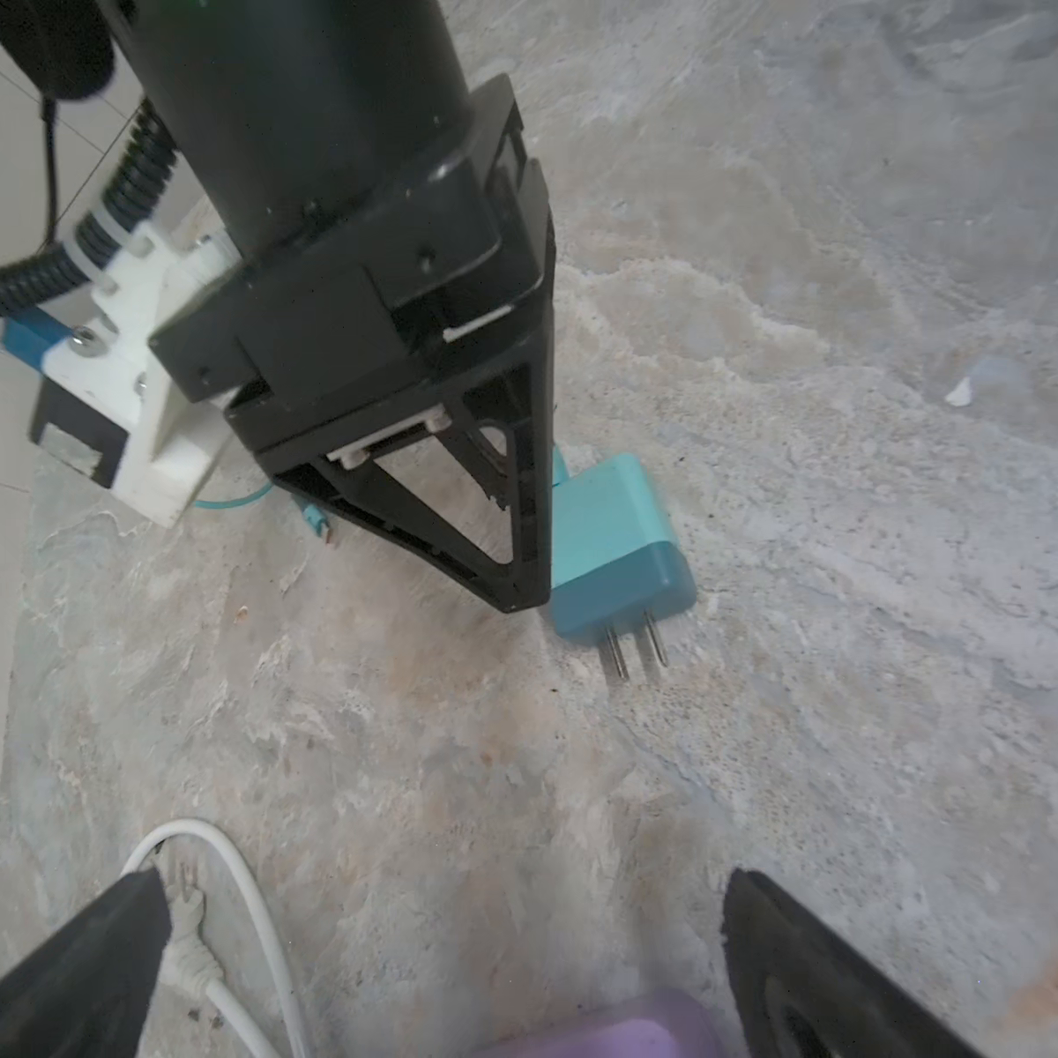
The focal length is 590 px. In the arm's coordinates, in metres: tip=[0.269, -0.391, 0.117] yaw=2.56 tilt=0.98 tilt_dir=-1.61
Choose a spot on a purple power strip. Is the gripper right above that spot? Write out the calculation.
Purple power strip: at (656, 1026)
Going straight down, the gripper lands at: (657, 842)
Offset right in the image ~ 0.005 m
Offset up in the image ~ -0.035 m
Image right, in the arm's axes = (cos(yaw), sin(yaw)) = (cos(2.56), sin(2.56)) = (-0.836, 0.549)
Image up, in the arm's axes = (-sin(yaw), cos(yaw)) = (-0.549, -0.836)
Move = offset right * image right + offset up * image up = 0.005 * (-0.836, 0.549) + (-0.035) * (-0.549, -0.836) = (0.015, 0.032) m
New position = tip + move = (0.269, -0.391) + (0.015, 0.032) = (0.284, -0.359) m
Length of the move = sqrt(0.015**2 + 0.032**2) = 0.035 m
Lined up (within 0.02 m)? 0.035 >= 0.02, so no
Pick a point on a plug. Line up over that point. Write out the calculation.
Plug: at (621, 567)
Going straight down, the gripper lands at: (657, 842)
Offset right in the image ~ 0.007 m (measured parallel to the ground, though from here the point appears left of the landing spot)
Offset up in the image ~ 0.072 m
Image right, in the arm's axes = (cos(yaw), sin(yaw)) = (cos(2.56), sin(2.56)) = (-0.836, 0.549)
Image up, in the arm's axes = (-sin(yaw), cos(yaw)) = (-0.549, -0.836)
Move = offset right * image right + offset up * image up = 0.007 * (-0.836, 0.549) + 0.072 * (-0.549, -0.836) = (-0.045, -0.056) m
New position = tip + move = (0.269, -0.391) + (-0.045, -0.056) = (0.224, -0.447) m
Length of the move = sqrt((-0.045)**2 + (-0.056)**2) = 0.072 m
Lined up to begin with (within 0.02 m)? 0.072 >= 0.02, so no
